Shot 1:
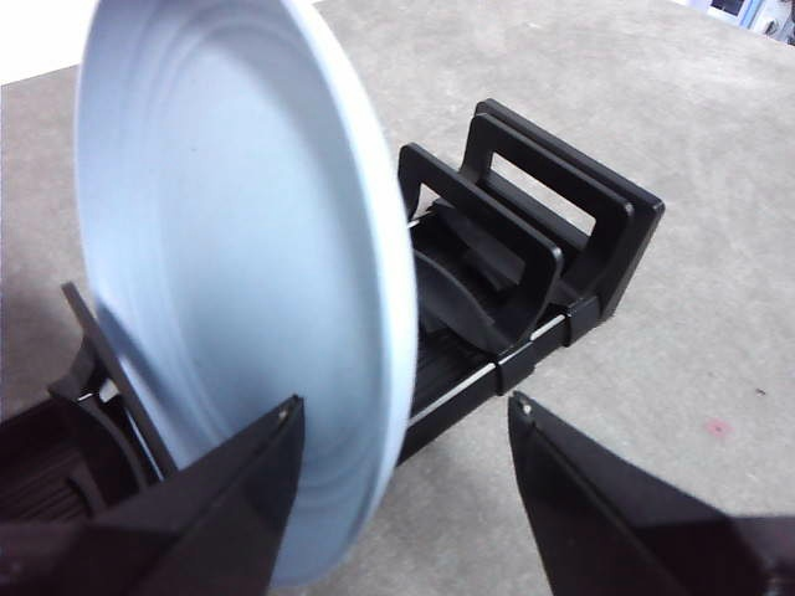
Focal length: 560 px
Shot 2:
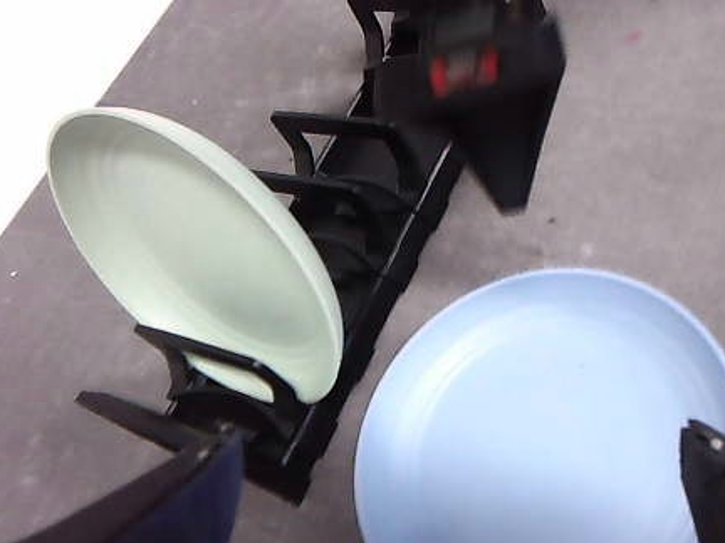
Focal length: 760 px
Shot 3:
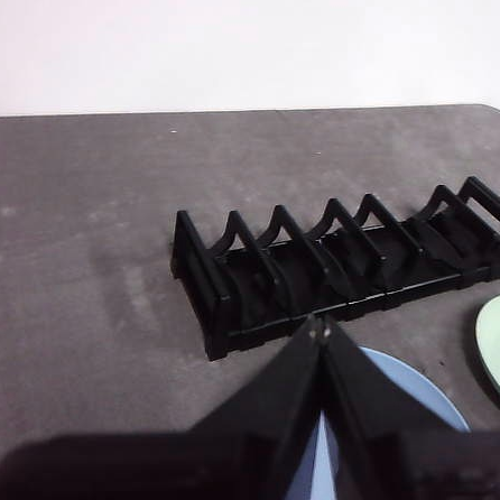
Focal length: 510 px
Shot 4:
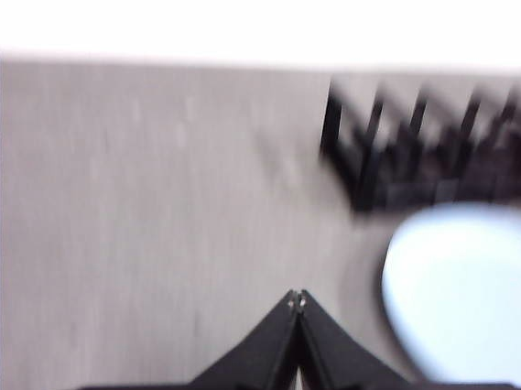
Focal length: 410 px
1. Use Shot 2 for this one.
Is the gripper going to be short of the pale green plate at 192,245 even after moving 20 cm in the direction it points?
Yes
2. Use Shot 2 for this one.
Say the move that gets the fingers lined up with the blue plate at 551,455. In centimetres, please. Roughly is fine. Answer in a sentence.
To point right at the blue plate at 551,455, I need to shift 5 cm right and 14 cm down.
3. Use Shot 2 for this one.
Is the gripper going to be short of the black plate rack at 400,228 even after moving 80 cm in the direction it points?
No
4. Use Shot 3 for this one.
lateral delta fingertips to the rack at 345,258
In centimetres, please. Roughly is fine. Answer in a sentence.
With respect to the gripper tips, the lateral displacement of the rack at 345,258 is 3 cm right.
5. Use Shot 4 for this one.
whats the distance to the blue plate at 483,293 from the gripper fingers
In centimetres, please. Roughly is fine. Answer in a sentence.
From the fingertips, the distance to the blue plate at 483,293 comes to 22 cm.
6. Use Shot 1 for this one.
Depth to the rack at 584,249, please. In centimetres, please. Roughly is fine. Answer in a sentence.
The camera is separated from the rack at 584,249 by 28 cm.
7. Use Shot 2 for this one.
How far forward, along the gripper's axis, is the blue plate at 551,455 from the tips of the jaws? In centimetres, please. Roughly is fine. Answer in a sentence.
Depth-wise, along the approach, the blue plate at 551,455 lies in front of the fingers by 22 cm.
